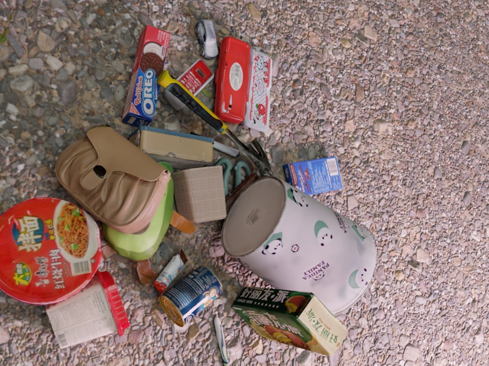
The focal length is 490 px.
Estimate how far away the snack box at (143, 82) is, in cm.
103.0
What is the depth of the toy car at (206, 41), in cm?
113.0
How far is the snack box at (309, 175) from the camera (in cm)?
121.7
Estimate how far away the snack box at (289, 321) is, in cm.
99.4
